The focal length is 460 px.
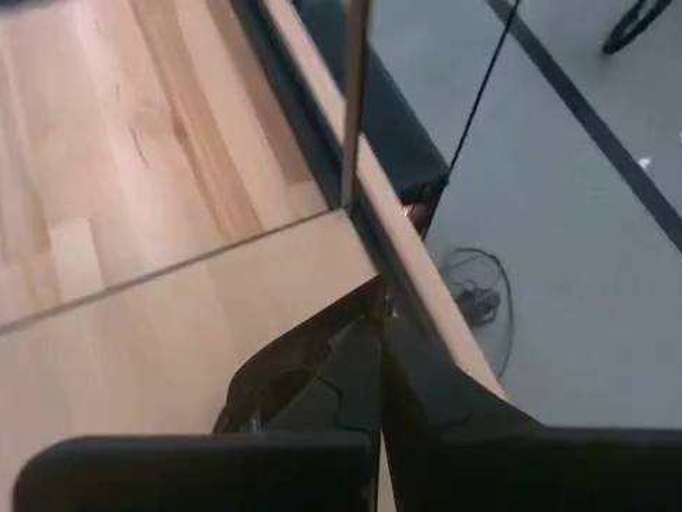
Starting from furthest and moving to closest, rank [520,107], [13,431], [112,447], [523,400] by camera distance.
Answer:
1. [520,107]
2. [523,400]
3. [13,431]
4. [112,447]

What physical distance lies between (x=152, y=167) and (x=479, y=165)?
3.755 feet

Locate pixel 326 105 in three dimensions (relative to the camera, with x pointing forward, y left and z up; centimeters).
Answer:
(28.5, 0.9, 9.2)

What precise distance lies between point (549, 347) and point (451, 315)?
969mm

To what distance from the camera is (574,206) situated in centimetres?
125.2

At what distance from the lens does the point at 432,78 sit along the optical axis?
1.411 meters

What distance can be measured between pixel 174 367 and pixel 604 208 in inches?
52.44

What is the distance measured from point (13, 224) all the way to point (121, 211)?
61 millimetres

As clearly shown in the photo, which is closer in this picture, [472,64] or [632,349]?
[632,349]

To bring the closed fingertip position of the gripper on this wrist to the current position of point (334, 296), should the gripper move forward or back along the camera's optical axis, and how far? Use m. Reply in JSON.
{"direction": "forward", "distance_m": 0.097}

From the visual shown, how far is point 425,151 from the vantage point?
70.0 centimetres

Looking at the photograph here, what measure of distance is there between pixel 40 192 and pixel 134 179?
0.181 feet

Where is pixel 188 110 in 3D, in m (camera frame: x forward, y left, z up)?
(0.301, 0.100, 0.095)

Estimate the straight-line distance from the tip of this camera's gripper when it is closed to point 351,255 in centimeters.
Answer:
10.8

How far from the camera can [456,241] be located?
1.194 meters

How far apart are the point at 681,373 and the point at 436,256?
627 millimetres

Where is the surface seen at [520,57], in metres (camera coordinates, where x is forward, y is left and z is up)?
(1.467, -0.568, 0.627)

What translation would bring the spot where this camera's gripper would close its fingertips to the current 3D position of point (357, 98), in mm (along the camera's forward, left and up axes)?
(44, 4, 71)

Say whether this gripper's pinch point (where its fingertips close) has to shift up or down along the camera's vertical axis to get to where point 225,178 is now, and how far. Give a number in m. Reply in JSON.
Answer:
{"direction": "up", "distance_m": 0.067}

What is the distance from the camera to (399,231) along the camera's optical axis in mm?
262

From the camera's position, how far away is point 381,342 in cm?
9.1

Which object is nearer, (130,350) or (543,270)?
(130,350)

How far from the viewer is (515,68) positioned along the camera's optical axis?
144.6cm

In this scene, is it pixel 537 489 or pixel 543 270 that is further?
pixel 543 270

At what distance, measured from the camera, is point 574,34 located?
4.974 feet

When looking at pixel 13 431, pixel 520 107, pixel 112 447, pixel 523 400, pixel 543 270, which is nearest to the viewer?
pixel 112 447

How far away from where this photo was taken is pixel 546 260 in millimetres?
1183
